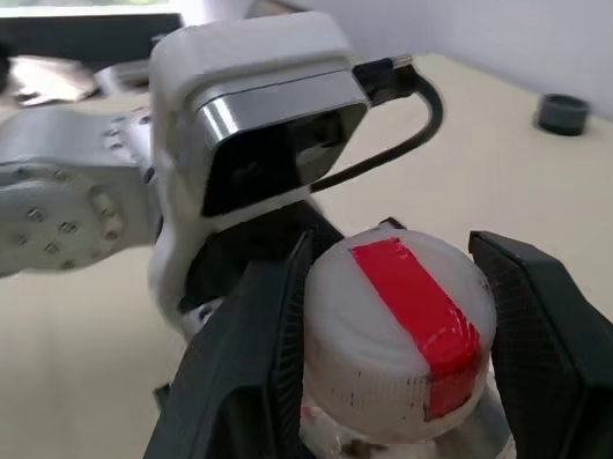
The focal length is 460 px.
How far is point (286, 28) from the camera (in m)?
0.113
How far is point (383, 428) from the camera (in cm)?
8.1
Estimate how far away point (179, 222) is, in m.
0.141
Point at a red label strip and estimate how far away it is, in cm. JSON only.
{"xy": [448, 341], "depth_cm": 7.7}
